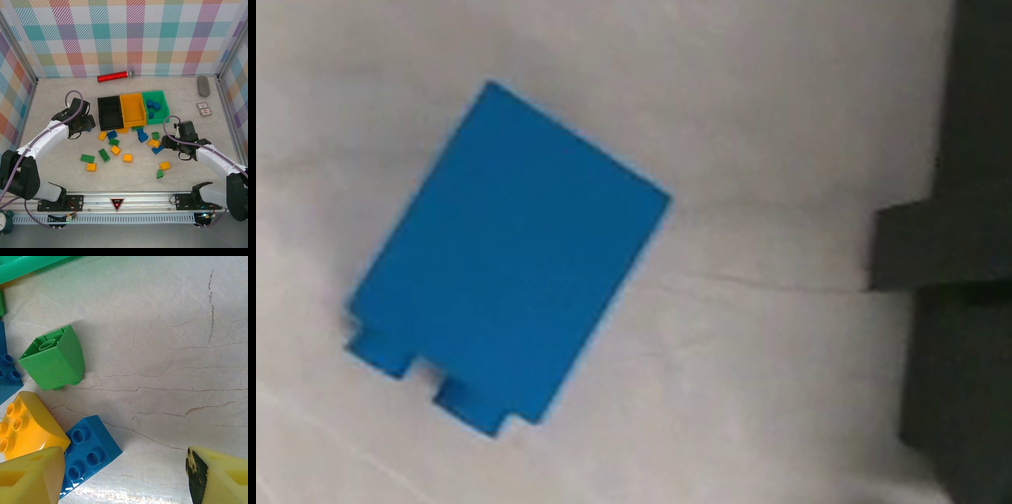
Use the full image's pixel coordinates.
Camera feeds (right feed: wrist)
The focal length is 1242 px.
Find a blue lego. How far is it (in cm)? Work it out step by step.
Pixel: (509, 256)
Opposite edges: (436, 373), (582, 138)
Apparent size = √((582 − 436)² + (373 − 138)²) = 277 px
True size ≈ 3.9 cm
Distance from the camera = focal length × true size ÷ apparent size = 1242 × 3.9 ÷ 277 = 17.5 cm
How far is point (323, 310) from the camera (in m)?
0.200
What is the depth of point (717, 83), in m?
0.212
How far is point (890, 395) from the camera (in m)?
0.214
